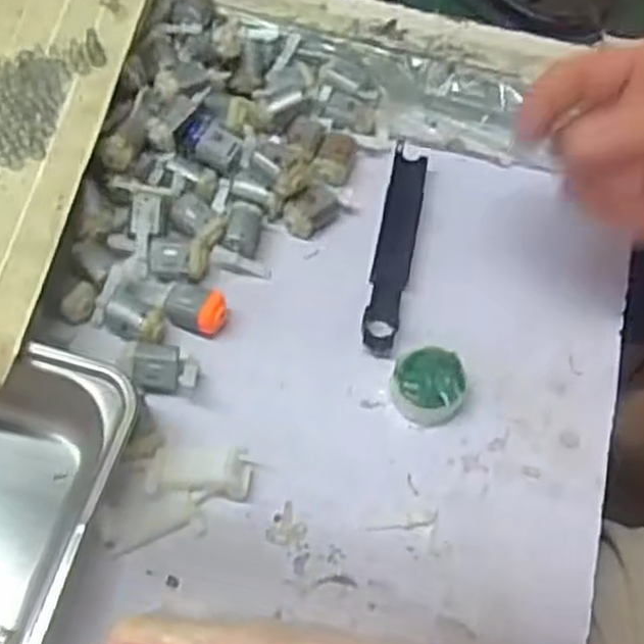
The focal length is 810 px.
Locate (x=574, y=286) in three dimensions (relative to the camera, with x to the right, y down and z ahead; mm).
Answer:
(126, -18, 418)

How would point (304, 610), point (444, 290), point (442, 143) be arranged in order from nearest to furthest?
point (304, 610) < point (444, 290) < point (442, 143)

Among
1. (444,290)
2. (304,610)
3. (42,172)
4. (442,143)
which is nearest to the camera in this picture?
(304,610)

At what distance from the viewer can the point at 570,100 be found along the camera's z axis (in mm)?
339

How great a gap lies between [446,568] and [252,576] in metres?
0.08

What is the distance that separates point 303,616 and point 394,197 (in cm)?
22.2

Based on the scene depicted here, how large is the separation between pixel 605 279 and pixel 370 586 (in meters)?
0.20

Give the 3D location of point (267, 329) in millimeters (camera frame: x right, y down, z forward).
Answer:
(-26, 4, 392)

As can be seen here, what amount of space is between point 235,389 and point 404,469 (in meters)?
0.09

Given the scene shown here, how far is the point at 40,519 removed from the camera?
334 millimetres

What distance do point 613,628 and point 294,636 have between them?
17.6cm

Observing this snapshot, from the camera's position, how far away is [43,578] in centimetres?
31.5

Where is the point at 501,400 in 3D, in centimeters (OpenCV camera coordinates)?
(8.3, 3.7, 38.1)

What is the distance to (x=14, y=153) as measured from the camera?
37.3 cm

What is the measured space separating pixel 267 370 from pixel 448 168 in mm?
161

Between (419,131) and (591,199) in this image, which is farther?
(419,131)

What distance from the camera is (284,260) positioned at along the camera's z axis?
0.41 meters

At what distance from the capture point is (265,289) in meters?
0.40

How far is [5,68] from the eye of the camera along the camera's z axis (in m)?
0.39

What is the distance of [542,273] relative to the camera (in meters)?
0.42

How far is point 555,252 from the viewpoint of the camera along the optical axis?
1.399 ft

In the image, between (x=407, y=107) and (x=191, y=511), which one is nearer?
(x=191, y=511)

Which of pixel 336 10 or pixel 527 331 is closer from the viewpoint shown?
pixel 527 331
